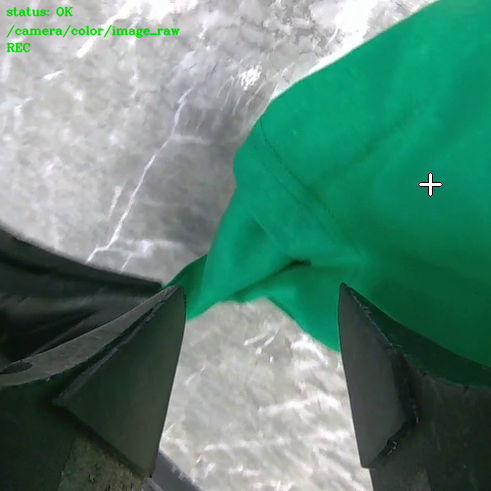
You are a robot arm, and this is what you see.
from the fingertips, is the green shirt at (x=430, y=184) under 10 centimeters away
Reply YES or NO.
YES

